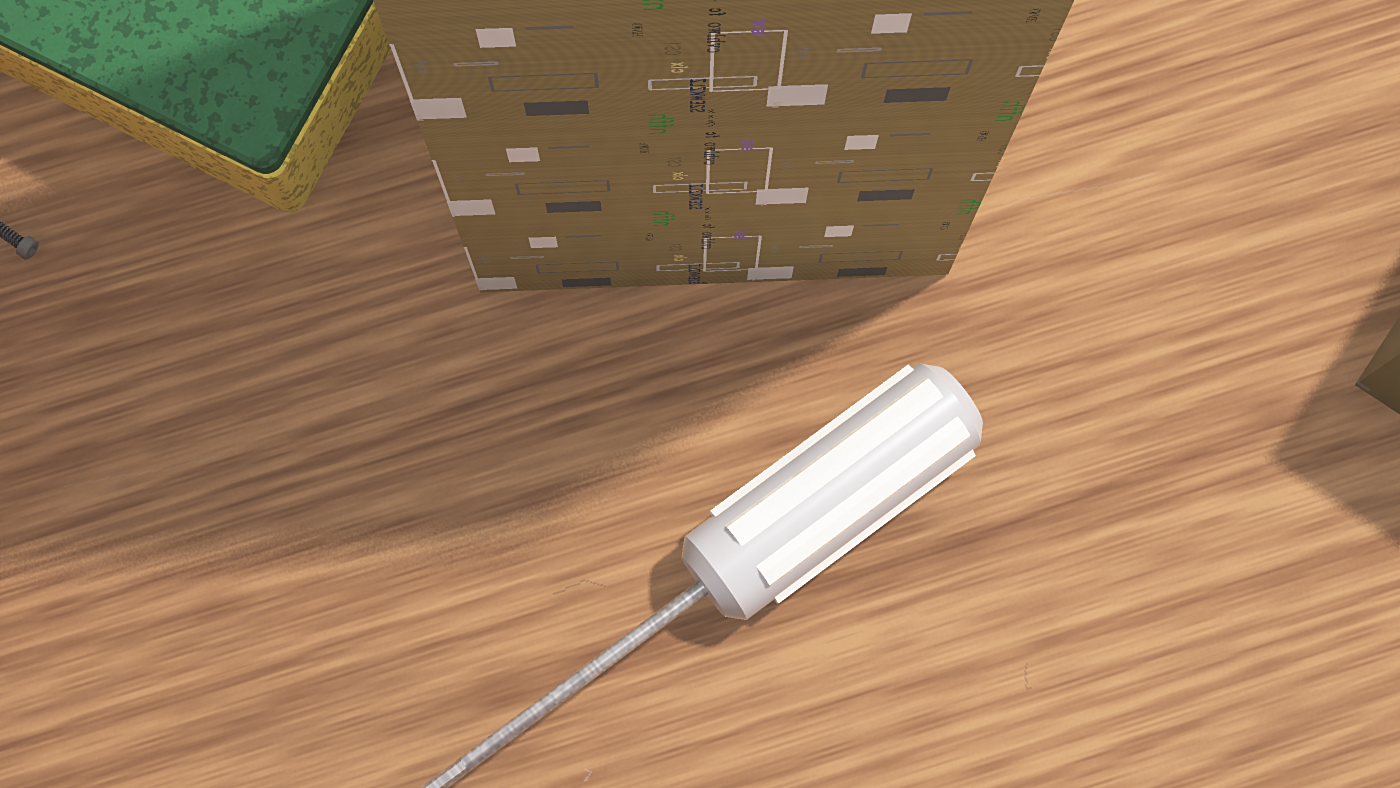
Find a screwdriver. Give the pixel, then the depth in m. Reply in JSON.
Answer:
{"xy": [797, 517], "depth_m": 0.450}

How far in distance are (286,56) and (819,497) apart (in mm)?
136

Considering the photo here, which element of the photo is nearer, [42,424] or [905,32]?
[905,32]

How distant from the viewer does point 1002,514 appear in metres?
0.472

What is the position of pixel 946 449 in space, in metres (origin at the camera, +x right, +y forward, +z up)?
(0.049, 0.455, -0.011)

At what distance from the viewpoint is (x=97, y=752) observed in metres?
0.462

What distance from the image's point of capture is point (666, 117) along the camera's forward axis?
1.215 ft

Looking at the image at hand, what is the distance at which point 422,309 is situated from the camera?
480mm

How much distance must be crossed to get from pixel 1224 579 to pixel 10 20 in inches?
10.55

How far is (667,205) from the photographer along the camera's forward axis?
42.1cm

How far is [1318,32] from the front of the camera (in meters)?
0.493

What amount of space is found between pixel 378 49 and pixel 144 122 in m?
0.051

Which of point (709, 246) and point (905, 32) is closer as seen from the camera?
point (905, 32)

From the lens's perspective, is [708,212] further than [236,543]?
No

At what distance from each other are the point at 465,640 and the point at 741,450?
0.068 m

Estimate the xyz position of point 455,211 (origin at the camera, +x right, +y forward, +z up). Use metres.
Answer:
(-0.044, 0.419, 0.033)

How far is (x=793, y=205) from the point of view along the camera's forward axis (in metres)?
0.424

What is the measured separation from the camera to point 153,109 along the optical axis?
0.451m
